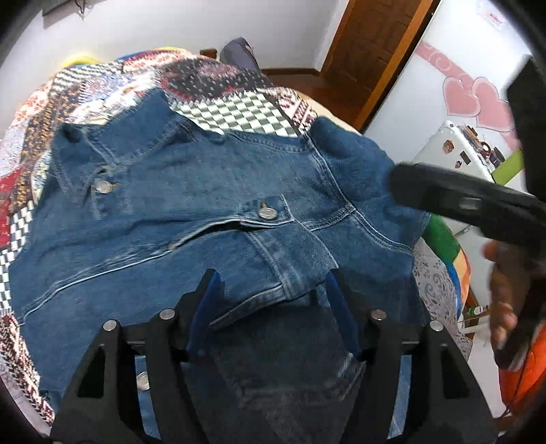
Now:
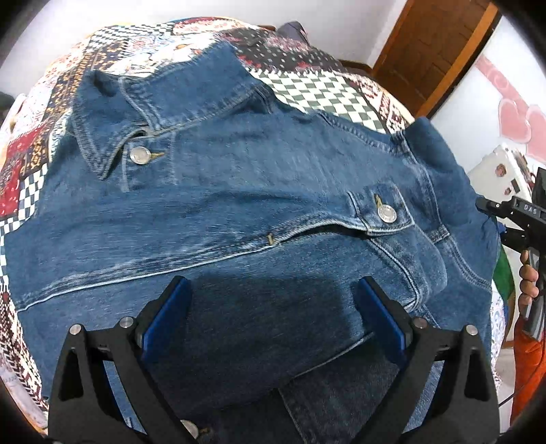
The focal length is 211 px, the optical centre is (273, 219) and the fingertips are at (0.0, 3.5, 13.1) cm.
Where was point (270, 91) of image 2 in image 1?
[192, 123]
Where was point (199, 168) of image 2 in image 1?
[143, 191]
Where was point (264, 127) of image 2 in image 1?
[187, 153]
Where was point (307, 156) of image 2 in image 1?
[223, 169]
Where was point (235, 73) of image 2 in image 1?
[164, 115]
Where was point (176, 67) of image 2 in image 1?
[122, 115]
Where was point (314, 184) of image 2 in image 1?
[228, 190]
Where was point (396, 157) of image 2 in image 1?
[302, 154]
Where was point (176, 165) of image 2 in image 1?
[128, 191]
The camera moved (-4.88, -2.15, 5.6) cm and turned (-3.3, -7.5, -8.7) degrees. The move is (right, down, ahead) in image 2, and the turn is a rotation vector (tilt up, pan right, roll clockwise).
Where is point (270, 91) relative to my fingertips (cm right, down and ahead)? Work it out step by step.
In image 1: (192, 123)
Lens distortion: too large to triangulate
Estimated depth ≈ 17.7 cm
Right of the camera ≈ -0.3 cm
Down from the camera ≈ -12.5 cm
Offset = (right, down, depth) - fingertips = (-0.3, -12.5, 17.7) - (0.0, 3.5, 13.1) = (-0.3, -16.0, 4.6) cm
If I closed now, would that point be between the fingertips? no
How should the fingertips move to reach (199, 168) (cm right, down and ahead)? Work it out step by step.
In image 1: (143, 191)
Lens distortion: too large to triangulate
Estimated depth ≈ 15.2 cm
Right of the camera ≈ -5.8 cm
Down from the camera ≈ -4.0 cm
Offset = (right, down, depth) - fingertips = (-5.8, -4.0, 15.2) - (0.0, 3.5, 13.1) = (-5.8, -7.5, 2.1) cm
If I closed now, would that point be between the fingertips? no
